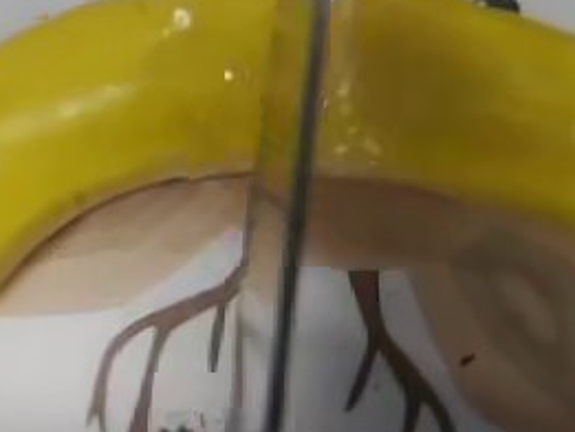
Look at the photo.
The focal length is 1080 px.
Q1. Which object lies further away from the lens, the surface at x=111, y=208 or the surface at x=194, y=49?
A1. Between the surface at x=111, y=208 and the surface at x=194, y=49, the one lying at greater depth is the surface at x=111, y=208.

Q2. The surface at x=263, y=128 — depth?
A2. Measured from the camera, the surface at x=263, y=128 is 7.2 in away.

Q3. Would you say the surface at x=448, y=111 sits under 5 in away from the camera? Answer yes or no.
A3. no

